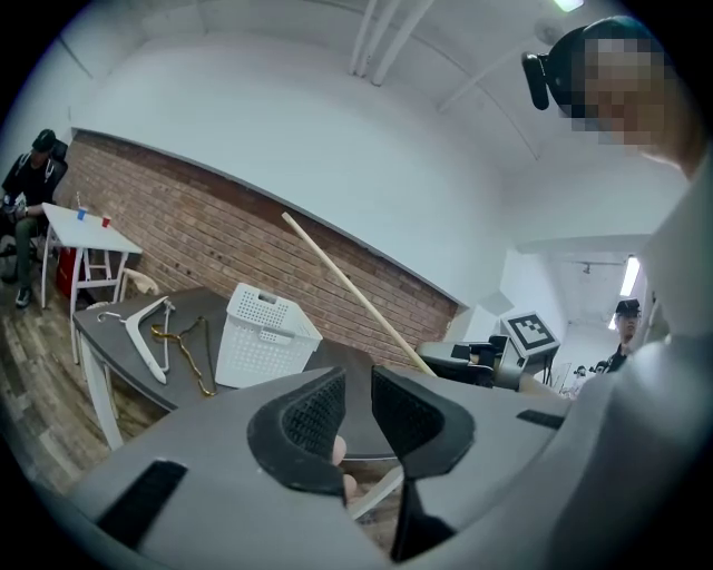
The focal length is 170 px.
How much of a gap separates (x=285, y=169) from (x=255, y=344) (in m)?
0.954

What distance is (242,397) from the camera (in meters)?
0.057

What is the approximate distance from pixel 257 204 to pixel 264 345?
0.944 meters

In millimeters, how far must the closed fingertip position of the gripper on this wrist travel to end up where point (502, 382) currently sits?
175

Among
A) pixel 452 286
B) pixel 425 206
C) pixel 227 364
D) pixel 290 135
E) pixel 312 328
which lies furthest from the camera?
pixel 452 286

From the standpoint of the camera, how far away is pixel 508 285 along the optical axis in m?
1.163

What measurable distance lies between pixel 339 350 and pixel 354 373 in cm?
24.0

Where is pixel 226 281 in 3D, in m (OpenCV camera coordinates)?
(-0.810, -0.019, 0.888)

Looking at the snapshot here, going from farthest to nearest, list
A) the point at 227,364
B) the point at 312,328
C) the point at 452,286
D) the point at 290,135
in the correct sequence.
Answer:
1. the point at 452,286
2. the point at 290,135
3. the point at 312,328
4. the point at 227,364

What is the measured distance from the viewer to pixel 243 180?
0.768 meters

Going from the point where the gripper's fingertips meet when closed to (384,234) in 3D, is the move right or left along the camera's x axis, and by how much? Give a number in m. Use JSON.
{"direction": "right", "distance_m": 0.162}

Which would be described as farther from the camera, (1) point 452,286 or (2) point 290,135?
(1) point 452,286

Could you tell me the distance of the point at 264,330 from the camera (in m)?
0.348

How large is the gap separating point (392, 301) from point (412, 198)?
2.463ft

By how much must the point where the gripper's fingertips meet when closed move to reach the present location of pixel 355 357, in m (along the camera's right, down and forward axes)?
(-0.020, 0.410, 0.894)

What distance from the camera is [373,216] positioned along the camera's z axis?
999mm

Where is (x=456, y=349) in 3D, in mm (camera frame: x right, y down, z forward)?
(130, 86, 196)

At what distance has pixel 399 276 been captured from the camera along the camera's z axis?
1237 millimetres

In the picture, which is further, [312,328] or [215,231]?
[215,231]

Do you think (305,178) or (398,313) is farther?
(398,313)

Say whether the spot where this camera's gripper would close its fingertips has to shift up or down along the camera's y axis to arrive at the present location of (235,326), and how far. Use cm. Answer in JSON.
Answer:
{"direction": "down", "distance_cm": 4.0}

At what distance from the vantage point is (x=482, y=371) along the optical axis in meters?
0.164

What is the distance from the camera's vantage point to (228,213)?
0.859 m

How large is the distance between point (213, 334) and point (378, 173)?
48.64 inches

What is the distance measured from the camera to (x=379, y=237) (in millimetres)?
1020

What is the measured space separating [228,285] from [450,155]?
6.470 feet

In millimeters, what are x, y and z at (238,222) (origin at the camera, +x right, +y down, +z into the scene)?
(-739, -387, 885)
